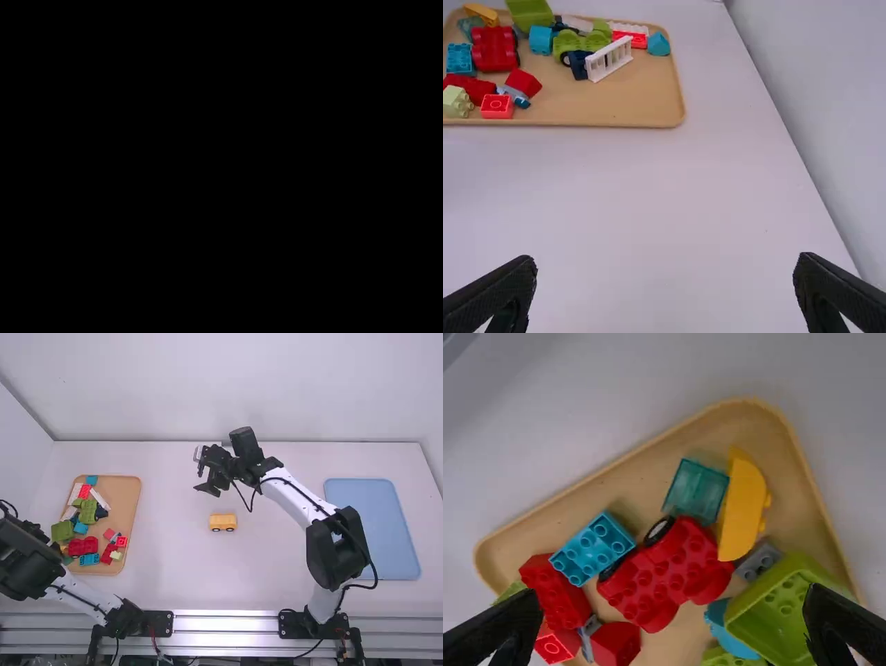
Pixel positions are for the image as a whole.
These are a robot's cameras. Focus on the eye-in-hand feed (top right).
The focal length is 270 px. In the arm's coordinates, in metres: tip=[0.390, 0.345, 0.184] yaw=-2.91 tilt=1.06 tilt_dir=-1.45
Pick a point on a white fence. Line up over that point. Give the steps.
White fence: at (609, 59)
Spot straight below the gripper: (626, 324)
Gap right in the picture: about -0.061 m
Gap up in the picture: about 0.373 m
Picture right, in the arm's axes = (cos(yaw), sin(yaw)) = (cos(-2.91), sin(-2.91)) = (-0.973, -0.230)
Picture up, in the arm's axes = (-sin(yaw), cos(yaw)) = (0.230, -0.973)
Move = gap right * picture right + gap up * picture up = -0.061 * (-0.973, -0.230) + 0.373 * (0.230, -0.973) = (0.145, -0.349) m
New position = tip + move = (0.390, 0.345) + (0.145, -0.349) = (0.535, -0.004) m
Length of the move = sqrt(0.145^2 + (-0.349)^2) = 0.378 m
Lined up before moving (within 0.02 m)? 0.378 >= 0.02, so no
